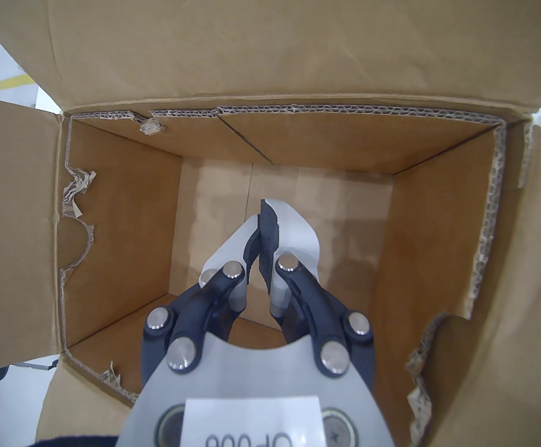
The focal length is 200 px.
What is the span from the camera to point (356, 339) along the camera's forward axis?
2.51 inches

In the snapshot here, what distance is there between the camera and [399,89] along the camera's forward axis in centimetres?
7.8

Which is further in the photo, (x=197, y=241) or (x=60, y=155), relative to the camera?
(x=197, y=241)

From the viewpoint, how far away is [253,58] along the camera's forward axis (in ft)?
0.28

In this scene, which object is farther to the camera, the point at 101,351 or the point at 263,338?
the point at 263,338

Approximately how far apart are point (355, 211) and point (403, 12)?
0.644 ft

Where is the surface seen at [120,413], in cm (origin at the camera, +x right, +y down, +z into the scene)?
(-11.5, 15.8, 15.2)

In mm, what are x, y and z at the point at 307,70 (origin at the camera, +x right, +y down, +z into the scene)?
(19, -63, 83)

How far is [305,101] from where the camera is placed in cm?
9.7

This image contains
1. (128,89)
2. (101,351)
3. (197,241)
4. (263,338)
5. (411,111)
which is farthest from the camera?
(197,241)

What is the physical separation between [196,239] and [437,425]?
29.2 centimetres

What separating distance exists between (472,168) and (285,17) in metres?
0.11

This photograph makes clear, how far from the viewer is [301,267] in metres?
0.09

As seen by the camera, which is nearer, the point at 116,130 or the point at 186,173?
the point at 116,130

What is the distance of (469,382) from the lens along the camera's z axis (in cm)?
7.8

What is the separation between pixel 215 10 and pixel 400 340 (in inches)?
8.67

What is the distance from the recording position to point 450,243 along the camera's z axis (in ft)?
0.35

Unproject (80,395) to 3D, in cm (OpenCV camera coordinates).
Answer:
(-16.2, 15.7, 16.4)

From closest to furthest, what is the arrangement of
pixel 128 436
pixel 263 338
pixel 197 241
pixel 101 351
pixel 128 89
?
pixel 128 436
pixel 128 89
pixel 101 351
pixel 263 338
pixel 197 241

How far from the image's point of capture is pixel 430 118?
0.09m

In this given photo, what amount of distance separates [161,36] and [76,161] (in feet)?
0.49

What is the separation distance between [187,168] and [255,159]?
115 millimetres

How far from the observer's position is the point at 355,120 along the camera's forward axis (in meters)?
0.10
